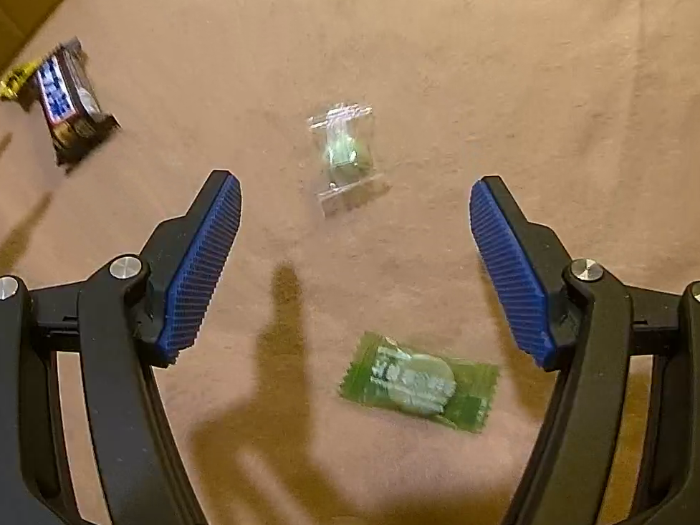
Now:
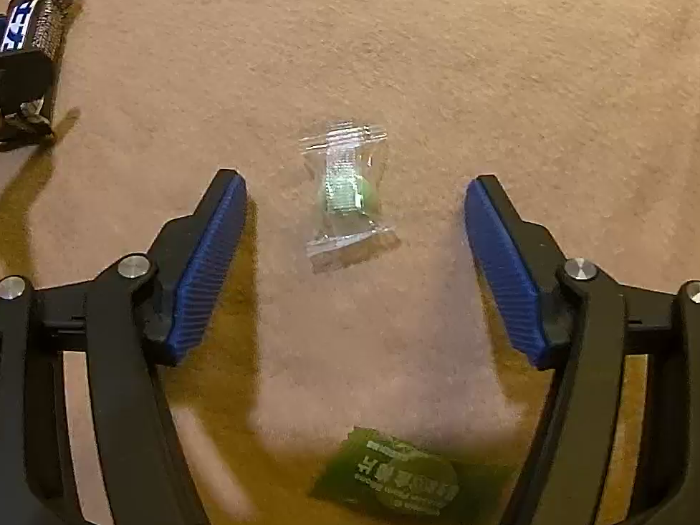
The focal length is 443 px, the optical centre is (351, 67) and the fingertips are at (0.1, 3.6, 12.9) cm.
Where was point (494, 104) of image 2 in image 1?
[455, 78]
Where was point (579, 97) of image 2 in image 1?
[527, 64]
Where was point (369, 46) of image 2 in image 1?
[354, 47]
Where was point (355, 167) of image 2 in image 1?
[348, 133]
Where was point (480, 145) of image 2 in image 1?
[445, 110]
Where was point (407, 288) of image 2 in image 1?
[397, 222]
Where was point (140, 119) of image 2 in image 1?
[179, 124]
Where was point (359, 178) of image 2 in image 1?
[352, 140]
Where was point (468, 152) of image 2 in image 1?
[436, 116]
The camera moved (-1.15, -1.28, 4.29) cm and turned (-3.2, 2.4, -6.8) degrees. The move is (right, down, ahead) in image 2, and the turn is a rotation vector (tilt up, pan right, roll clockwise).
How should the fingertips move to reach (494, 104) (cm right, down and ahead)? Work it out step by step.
Match in image 1: (455, 78)
Lens distortion: small
Corrected for the turn = (455, 78) rotated by (3.2, -2.4, 6.8) degrees = (435, 64)
Shift in x = 435 - 494 = -59 px
Pixels from centre = 435 - 351 = 84 px
Depth = (focal length * move right - pixels from centre * move ahead) / shift = (443 * (-1.15) - 84 * 4.29) / (-59) = (-509.45 - 360.36) / (-59) = -869.81 / (-59) = 14.7 cm
Right of the camera ≈ 4.9 cm
Down from the camera ≈ 1.3 cm
From the fingertips = (right, down, depth) - fingertips = (4.9, 1.3, 14.7) - (0.1, 3.6, 12.9) = (4.8, -2.3, 1.8) cm
Would closing now pinch that exact spot? no
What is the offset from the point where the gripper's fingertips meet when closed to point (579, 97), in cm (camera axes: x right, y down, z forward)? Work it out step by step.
Match in image 1: (527, 64)
Lens distortion: too large to triangulate
Estimated depth ≈ 13.8 cm
Right of the camera ≈ 7.9 cm
Down from the camera ≈ 1.0 cm
From the fingertips = (right, down, depth) - fingertips = (7.9, 1.0, 13.8) - (0.1, 3.6, 12.9) = (7.8, -2.6, 0.9) cm
Would closing now pinch that exact spot? no
